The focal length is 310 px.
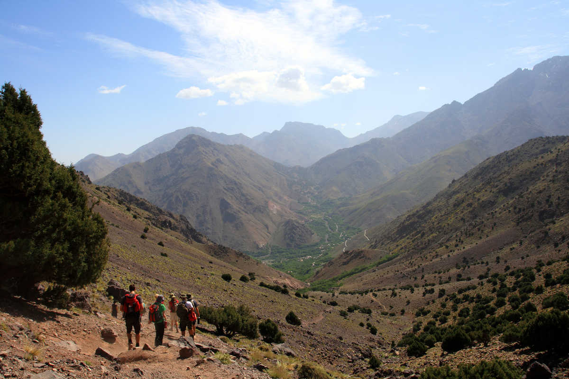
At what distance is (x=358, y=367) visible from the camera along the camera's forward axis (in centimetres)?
2027

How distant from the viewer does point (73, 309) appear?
1362 cm

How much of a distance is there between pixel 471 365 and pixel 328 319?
78.3 feet

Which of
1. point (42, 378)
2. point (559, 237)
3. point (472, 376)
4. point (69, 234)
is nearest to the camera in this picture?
point (42, 378)

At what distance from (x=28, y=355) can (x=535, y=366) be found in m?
15.2

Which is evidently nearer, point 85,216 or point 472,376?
point 472,376

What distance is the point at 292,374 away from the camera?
44.3 feet

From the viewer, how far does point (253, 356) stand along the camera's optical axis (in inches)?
556

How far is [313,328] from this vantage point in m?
29.5

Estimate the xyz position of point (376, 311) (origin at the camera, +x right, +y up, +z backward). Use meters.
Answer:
(14.49, -19.28, -49.22)

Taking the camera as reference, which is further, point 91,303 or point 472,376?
point 91,303

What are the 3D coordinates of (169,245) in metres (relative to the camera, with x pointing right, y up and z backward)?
(-19.88, -9.63, -53.91)

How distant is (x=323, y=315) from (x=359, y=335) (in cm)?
578

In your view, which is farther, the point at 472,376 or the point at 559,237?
the point at 559,237

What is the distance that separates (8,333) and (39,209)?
509cm

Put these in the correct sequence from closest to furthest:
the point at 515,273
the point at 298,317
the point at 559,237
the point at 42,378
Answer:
the point at 42,378 < the point at 298,317 < the point at 515,273 < the point at 559,237

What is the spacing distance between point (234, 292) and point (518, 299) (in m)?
26.0

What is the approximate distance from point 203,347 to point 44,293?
688 cm

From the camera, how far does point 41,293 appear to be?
42.3ft

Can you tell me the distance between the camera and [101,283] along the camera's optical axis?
19578 millimetres

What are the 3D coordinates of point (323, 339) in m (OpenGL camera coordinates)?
(3.22, -12.36, -25.67)

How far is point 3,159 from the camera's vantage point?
1172cm

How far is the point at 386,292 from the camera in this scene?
194ft
